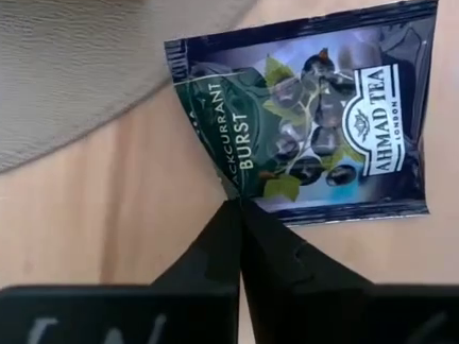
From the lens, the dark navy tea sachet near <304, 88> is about 3.8in away.
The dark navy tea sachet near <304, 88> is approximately 2.5in in width.
